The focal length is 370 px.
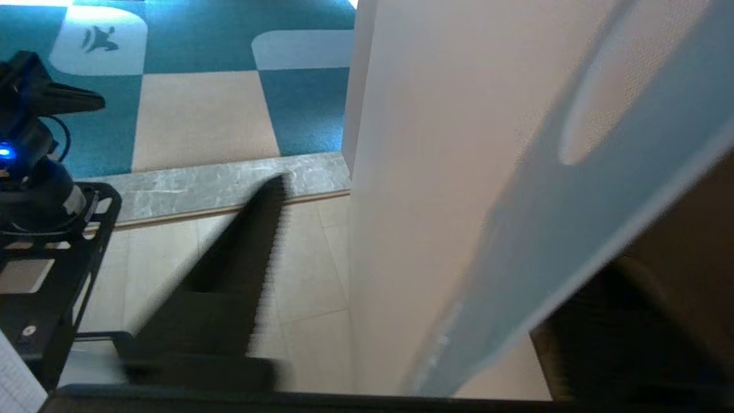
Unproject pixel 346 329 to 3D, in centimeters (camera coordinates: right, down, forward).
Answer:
(-6.0, 34.5, 105.3)

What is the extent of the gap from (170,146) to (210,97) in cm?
37.9

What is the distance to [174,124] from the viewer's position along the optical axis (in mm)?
1559

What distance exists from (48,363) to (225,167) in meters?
1.040

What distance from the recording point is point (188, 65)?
1888 millimetres

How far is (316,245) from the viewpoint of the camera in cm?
123.6

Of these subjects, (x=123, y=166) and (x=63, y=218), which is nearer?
(x=63, y=218)

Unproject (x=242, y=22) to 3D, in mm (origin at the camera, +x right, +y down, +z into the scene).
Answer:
(-772, -1152, 2294)

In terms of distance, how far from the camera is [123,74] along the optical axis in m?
1.764

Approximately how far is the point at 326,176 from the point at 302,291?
1.631ft

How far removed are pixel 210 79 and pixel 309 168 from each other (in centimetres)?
81.2

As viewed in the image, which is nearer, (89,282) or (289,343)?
(89,282)

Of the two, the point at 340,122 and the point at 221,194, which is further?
the point at 340,122

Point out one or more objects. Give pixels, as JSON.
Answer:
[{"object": "sign", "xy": [574, 230]}]

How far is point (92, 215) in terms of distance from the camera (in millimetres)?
560

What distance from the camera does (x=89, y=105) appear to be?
0.428 meters

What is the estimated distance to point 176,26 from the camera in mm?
2147

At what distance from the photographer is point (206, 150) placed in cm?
147.7
